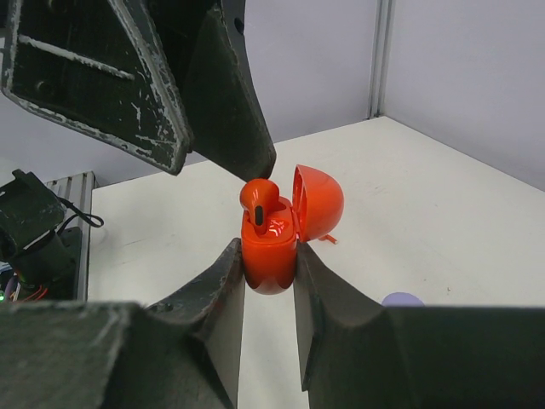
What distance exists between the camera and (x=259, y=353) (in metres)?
0.347

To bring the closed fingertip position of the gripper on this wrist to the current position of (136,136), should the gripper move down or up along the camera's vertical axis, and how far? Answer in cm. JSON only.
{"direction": "up", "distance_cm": 4.1}

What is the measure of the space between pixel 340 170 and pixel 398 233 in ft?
0.649

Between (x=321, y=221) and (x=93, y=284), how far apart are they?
0.433 m

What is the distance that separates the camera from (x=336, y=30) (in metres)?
0.761

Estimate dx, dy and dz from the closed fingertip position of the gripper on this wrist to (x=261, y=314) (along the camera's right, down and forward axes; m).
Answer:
(-0.013, 0.108, 0.236)

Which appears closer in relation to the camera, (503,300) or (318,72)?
(503,300)

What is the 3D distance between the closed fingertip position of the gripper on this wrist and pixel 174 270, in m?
0.340

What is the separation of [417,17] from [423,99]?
0.170 meters

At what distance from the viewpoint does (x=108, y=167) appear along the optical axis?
72.7cm

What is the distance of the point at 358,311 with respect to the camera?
72 millimetres

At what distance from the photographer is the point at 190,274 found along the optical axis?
0.445 m

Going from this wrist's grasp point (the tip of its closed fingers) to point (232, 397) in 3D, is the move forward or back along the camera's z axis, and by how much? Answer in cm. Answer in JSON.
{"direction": "back", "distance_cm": 5.6}

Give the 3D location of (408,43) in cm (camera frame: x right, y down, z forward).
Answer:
(30.4, -36.9, 74.1)

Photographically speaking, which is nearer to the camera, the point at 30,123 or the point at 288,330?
the point at 288,330

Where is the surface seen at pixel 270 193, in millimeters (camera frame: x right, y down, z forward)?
(-1, -5, 119)

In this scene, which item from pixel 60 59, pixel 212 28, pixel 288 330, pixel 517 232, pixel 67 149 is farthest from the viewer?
pixel 67 149

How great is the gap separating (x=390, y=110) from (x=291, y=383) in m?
0.741

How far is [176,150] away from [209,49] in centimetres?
7.0

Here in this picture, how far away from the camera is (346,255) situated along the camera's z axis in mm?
454

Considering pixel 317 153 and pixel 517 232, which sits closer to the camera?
pixel 517 232

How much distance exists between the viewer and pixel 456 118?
0.680 m

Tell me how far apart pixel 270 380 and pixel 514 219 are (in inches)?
16.78

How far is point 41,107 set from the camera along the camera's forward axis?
0.391 ft

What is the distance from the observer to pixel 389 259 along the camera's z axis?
441 mm

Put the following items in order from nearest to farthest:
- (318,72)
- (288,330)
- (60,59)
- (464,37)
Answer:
(60,59) → (288,330) → (464,37) → (318,72)

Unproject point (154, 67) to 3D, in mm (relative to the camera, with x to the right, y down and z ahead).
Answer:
(-38, -44, 104)
